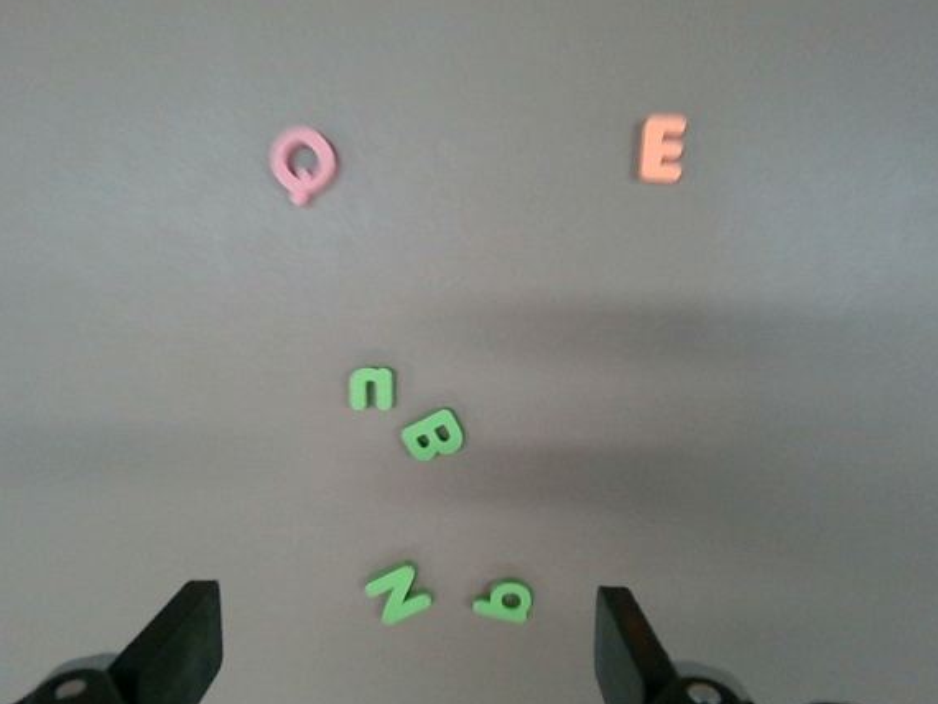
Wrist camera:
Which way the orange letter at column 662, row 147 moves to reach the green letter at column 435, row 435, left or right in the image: left.
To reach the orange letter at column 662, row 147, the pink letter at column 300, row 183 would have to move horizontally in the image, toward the right.
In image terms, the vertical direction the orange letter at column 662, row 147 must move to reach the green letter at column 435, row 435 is down.
